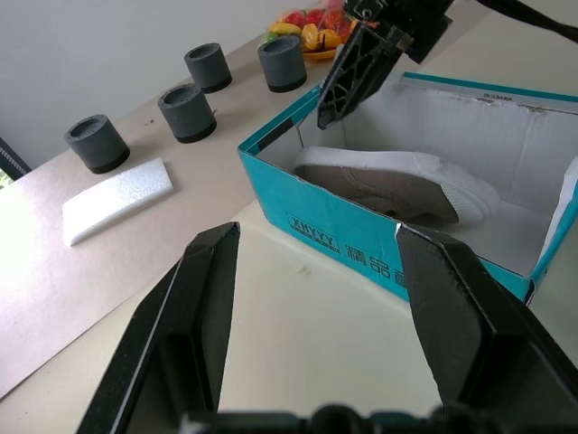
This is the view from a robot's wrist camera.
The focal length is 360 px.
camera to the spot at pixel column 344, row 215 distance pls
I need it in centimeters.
24.4 centimeters
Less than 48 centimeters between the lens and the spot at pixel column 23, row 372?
yes
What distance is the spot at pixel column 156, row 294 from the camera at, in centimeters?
6.8 centimeters
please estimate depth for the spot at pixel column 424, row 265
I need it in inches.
3.3 inches
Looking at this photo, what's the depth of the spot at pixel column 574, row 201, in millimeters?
187 millimeters
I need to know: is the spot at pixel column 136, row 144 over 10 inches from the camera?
yes
